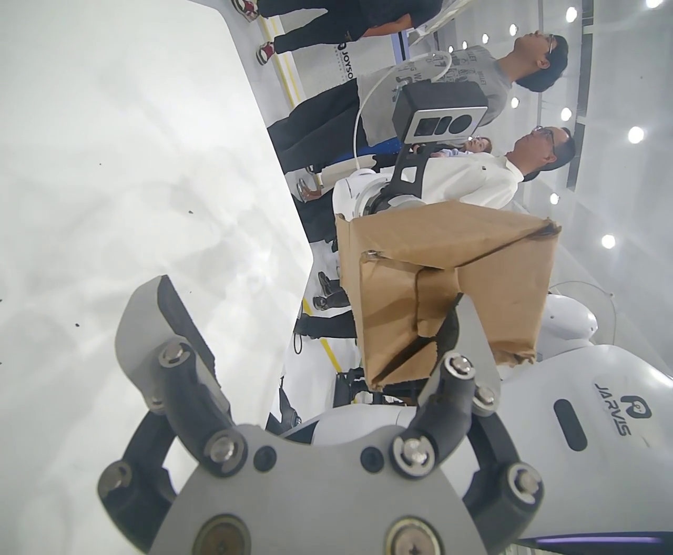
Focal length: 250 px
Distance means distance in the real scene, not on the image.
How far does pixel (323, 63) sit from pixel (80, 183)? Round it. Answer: Roughly 112 in.
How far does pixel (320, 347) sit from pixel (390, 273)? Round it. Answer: Roughly 88 in.
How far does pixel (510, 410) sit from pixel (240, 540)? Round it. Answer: Roughly 19 in.
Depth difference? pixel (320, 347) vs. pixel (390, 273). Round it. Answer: Roughly 85 in.
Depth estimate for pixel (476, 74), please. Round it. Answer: Roughly 43 in.
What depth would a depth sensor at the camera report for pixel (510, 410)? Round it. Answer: Roughly 15 in.
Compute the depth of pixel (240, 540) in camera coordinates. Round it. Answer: Roughly 2 in.
